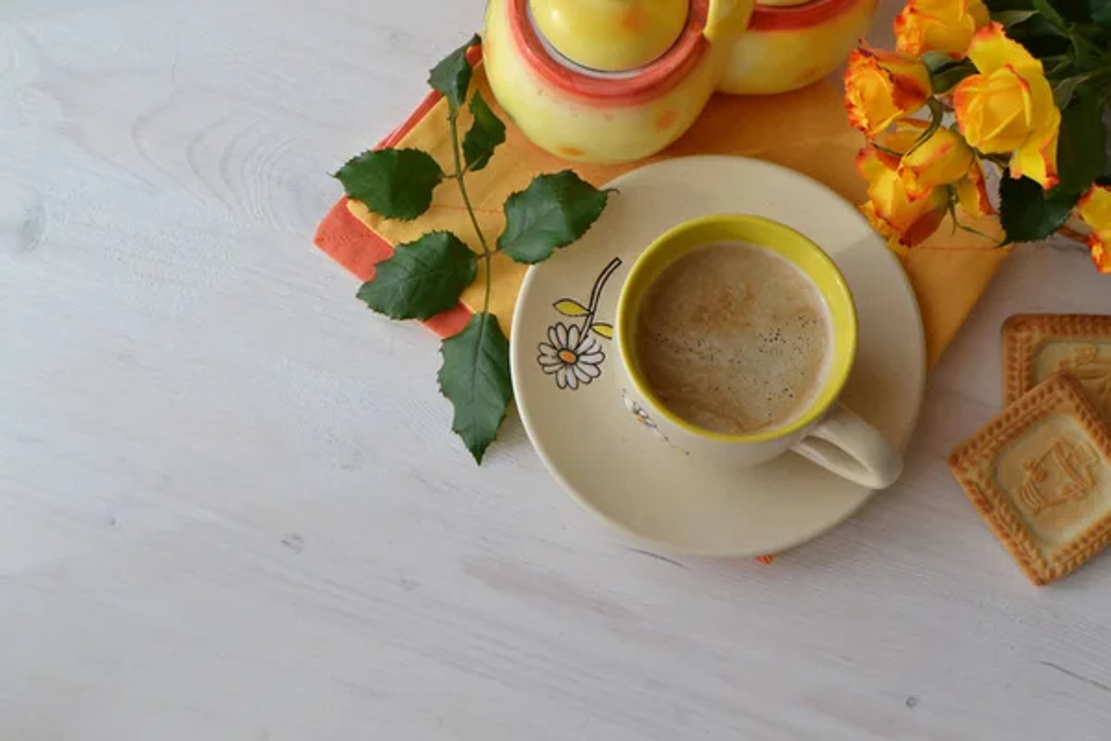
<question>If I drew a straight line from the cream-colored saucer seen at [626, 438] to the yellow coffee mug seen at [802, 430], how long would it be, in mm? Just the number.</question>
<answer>76</answer>
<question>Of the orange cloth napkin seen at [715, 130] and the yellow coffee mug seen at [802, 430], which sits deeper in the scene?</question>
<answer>orange cloth napkin</answer>
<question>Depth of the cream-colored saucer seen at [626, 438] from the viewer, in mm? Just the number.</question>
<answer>610</answer>
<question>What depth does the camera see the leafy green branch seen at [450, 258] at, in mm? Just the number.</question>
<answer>629</answer>
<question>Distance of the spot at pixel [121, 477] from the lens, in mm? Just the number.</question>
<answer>638</answer>
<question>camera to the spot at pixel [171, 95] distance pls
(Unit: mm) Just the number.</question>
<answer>673</answer>
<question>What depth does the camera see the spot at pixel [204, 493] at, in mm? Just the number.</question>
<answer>635</answer>
